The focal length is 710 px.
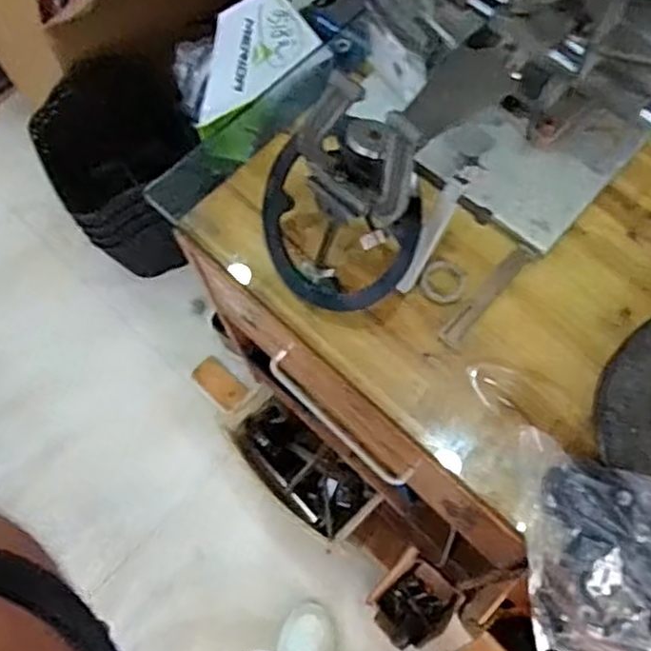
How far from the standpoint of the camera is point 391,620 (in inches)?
50.18

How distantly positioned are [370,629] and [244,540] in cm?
29.6

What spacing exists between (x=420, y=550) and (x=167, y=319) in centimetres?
90.0

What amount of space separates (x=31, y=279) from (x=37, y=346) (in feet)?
0.540

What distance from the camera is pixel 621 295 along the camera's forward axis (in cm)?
70.6

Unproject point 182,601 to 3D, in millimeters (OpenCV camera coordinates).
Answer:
(-278, 536, 1414)

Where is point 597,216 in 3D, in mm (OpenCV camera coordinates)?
(287, -115, 734)

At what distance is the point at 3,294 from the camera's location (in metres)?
1.685

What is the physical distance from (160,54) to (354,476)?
954 millimetres

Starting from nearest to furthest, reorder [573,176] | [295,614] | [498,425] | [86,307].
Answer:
[498,425] → [573,176] → [295,614] → [86,307]

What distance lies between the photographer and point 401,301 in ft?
2.337

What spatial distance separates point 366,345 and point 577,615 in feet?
0.987

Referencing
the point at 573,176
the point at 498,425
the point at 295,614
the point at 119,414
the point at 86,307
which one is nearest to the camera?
the point at 498,425

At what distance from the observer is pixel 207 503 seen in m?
1.434

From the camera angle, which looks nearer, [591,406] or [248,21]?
[591,406]

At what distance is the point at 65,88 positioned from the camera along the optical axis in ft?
4.688

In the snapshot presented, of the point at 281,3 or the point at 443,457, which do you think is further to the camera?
the point at 281,3

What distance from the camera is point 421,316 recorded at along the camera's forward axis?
0.698 meters

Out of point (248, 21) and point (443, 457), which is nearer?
point (443, 457)

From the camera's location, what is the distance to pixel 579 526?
23.46 inches

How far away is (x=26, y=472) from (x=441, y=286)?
1.109 m

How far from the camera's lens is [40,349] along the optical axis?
1.688m

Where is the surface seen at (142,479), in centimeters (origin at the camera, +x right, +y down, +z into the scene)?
(-36.7, 30.8, 145.0)
